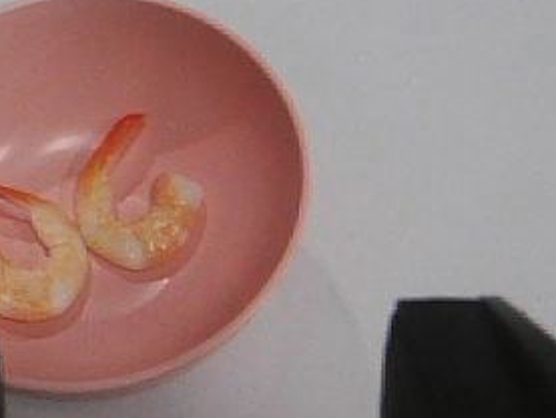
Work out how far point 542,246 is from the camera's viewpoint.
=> 14.2in
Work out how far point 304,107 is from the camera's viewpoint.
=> 15.0in
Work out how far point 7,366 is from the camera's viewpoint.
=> 11.8in
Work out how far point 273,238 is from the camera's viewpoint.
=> 11.8in
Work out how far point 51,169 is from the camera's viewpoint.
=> 13.6in
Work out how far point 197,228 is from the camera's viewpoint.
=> 13.3in
